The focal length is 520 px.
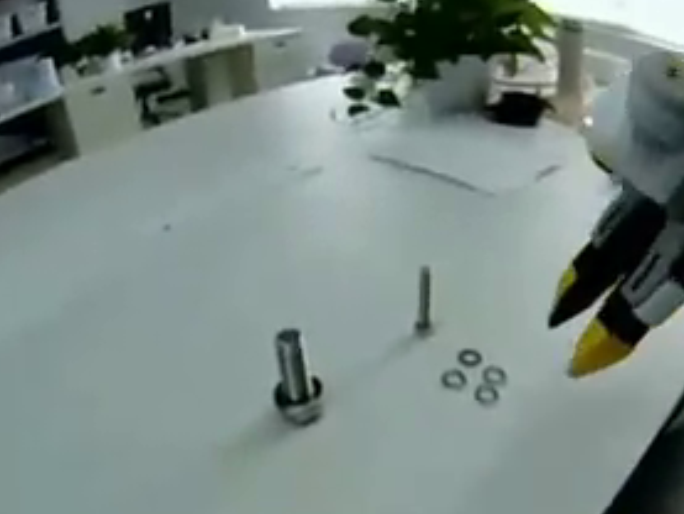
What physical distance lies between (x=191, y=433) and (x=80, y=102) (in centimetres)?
291.8

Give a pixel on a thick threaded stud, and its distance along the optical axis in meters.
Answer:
(295, 379), 0.341 meters

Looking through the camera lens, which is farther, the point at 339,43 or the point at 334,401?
the point at 339,43

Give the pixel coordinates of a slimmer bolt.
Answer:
(425,302)

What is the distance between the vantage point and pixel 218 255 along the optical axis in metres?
0.581

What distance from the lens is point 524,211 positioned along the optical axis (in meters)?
0.636

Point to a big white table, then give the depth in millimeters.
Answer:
(75, 438), 356 millimeters

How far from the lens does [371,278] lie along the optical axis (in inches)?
20.16

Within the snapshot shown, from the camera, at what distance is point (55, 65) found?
299.3 centimetres

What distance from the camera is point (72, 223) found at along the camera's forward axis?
743 mm

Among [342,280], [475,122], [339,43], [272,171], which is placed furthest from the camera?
[339,43]

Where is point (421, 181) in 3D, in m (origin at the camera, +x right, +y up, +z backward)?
(0.109, 0.108, -0.727)

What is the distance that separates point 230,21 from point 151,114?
3.953 ft

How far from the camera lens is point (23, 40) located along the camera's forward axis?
4.237 metres

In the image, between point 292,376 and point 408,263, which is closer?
point 292,376

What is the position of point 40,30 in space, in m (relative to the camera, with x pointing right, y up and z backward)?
(-2.891, 2.485, -4.299)

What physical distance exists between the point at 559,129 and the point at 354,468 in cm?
87.5

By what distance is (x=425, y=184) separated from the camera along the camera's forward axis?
0.720m

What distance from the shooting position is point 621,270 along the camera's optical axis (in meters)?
0.314

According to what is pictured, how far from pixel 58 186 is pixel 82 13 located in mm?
4757
